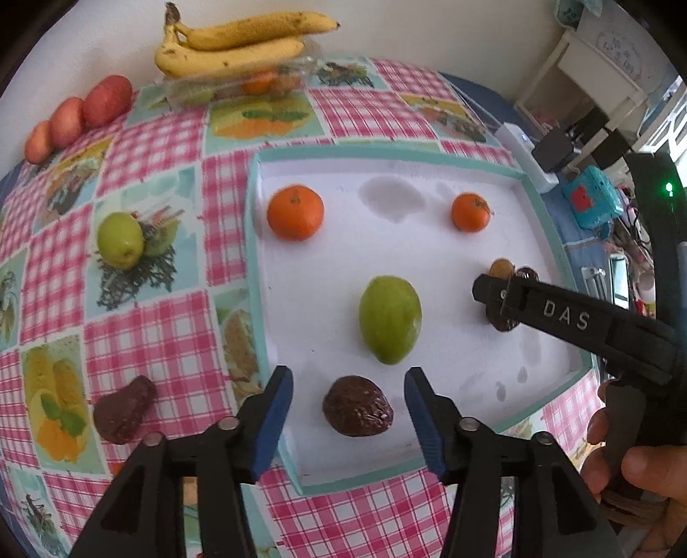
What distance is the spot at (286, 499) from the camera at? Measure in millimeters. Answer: 128 mm
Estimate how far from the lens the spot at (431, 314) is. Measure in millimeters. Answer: 189 mm
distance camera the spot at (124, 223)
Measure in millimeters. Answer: 143 mm
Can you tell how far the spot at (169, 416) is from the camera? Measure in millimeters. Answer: 133 mm
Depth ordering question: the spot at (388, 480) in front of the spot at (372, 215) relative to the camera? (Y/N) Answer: Y
